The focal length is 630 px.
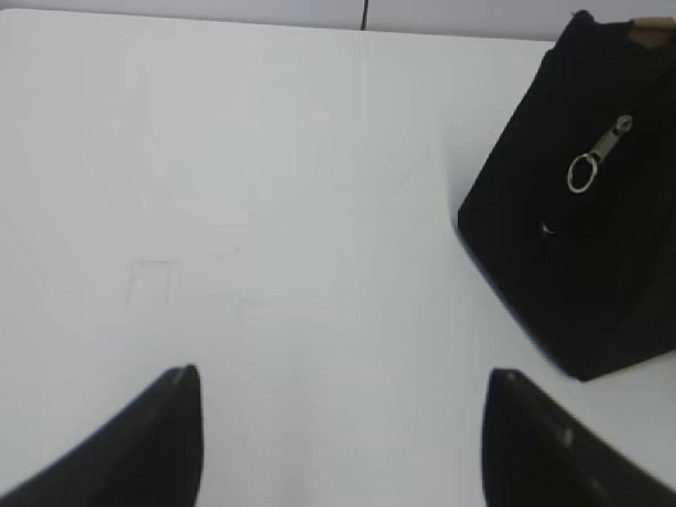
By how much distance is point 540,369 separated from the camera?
0.390 metres

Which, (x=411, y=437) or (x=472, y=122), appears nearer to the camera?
(x=411, y=437)

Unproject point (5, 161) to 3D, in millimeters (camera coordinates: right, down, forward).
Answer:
(-253, -70, 481)

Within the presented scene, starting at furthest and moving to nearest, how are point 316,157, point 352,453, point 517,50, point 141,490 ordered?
point 517,50 > point 316,157 > point 352,453 > point 141,490

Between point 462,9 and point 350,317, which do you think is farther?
point 462,9

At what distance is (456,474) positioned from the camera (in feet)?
1.119

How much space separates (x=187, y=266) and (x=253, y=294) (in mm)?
51

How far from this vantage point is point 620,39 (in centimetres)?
30.8

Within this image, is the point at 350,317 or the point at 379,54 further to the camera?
the point at 379,54

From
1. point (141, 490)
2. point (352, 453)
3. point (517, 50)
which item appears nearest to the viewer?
point (141, 490)

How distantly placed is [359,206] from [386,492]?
21.8cm

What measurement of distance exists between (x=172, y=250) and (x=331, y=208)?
0.397ft

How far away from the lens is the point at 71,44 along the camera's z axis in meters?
0.598

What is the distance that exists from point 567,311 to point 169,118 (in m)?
0.354

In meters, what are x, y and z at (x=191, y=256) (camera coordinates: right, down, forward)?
(-0.101, 0.002, 0.433)

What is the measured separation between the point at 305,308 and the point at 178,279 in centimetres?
8.7

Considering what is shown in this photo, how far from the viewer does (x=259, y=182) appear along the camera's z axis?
48.9 cm

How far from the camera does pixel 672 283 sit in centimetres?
32.7

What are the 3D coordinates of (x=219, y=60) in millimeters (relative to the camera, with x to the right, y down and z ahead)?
(-113, -185, 604)

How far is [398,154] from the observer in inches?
20.63

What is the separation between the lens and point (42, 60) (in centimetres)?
57.4

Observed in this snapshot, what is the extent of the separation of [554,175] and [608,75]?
0.063 m

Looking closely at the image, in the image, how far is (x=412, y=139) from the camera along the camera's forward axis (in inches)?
21.27
